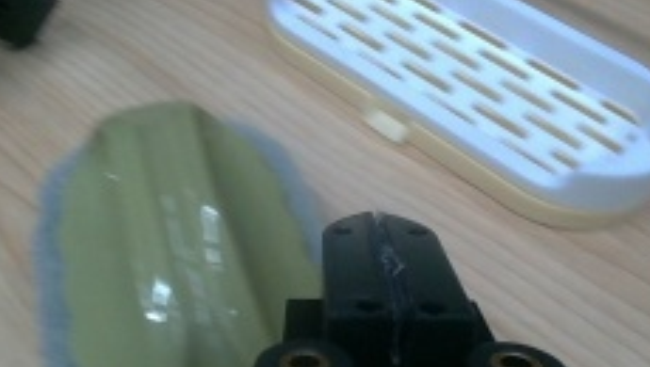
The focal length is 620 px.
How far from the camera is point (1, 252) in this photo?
0.185m

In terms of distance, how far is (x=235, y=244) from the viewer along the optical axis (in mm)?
146

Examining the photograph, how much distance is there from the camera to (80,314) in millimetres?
150

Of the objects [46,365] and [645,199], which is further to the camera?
[645,199]

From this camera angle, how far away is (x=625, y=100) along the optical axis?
0.225m

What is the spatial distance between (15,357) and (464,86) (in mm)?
172

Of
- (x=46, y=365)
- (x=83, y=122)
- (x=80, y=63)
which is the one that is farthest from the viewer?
(x=80, y=63)

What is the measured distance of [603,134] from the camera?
0.710 feet

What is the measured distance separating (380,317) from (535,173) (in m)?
0.131

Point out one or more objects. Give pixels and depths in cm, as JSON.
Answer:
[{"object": "tray", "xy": [479, 71], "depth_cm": 23.3}]

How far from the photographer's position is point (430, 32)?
0.811ft

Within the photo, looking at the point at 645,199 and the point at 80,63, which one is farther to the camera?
the point at 80,63

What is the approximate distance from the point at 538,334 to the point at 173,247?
0.108 metres

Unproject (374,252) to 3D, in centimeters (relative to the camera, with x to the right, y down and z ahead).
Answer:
(0.8, 1.2, 10.1)

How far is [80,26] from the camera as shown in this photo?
258 mm

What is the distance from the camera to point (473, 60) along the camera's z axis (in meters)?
0.238

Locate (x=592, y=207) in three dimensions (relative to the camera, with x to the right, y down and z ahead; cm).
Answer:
(8.4, 0.8, 19.4)

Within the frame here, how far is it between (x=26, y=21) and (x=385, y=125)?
14.2 centimetres
